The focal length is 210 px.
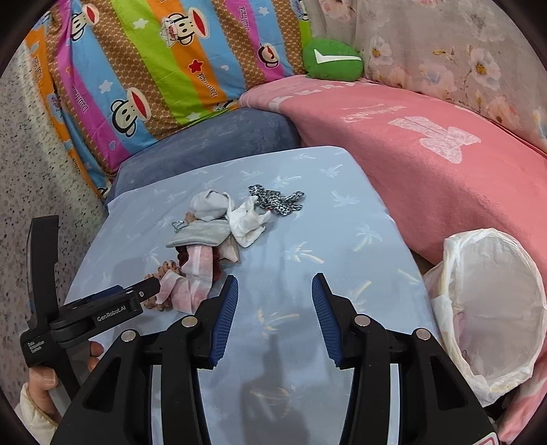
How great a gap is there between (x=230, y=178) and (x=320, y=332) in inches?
13.79

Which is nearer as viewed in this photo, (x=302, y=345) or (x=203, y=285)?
(x=302, y=345)

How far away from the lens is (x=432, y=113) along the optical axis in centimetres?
46.8

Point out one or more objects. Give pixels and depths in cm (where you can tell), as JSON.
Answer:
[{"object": "pink blanket", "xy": [427, 154], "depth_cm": 31.9}, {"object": "striped monkey pillow", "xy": [154, 68], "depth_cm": 58.6}, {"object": "white bag", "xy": [485, 308]}, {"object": "black-and-white patterned scrap", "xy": [277, 200], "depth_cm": 32.9}]

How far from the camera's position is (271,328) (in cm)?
21.0

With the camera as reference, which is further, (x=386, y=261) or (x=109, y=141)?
(x=109, y=141)

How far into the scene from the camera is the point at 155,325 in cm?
23.0

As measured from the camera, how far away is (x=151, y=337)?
71 mm

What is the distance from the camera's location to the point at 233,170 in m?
0.457

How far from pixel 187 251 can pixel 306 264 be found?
0.148 m

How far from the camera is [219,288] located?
0.257m

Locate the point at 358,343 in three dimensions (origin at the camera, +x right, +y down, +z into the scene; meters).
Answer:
(0.032, 0.044, 0.070)

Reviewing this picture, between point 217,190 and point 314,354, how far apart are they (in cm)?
34.4

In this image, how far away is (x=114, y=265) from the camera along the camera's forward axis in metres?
0.326

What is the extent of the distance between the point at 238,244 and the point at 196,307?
4.30 inches

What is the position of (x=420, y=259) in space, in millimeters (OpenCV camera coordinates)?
(355, 71, 427)

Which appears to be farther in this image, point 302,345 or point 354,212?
point 354,212

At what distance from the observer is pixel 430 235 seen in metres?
0.362
